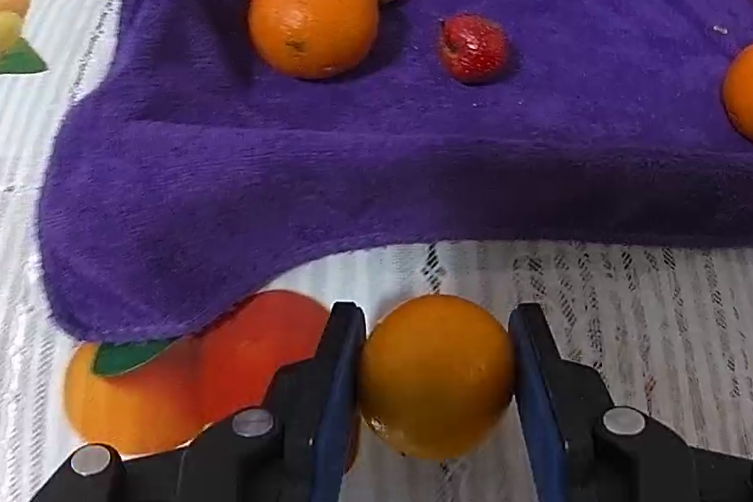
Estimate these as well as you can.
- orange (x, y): (436, 386)
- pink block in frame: N
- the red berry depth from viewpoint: 17.0 cm
